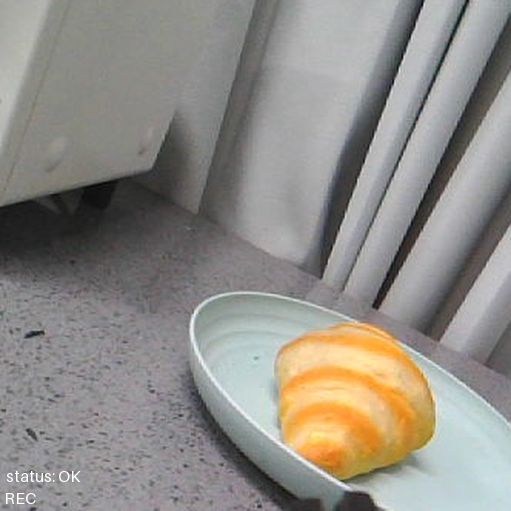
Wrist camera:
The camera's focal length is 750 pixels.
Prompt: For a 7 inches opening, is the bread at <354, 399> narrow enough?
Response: yes

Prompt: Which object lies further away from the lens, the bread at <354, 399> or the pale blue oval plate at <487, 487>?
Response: It would be the pale blue oval plate.

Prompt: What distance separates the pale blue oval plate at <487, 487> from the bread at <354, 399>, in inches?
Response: They're about 4.4 inches apart.

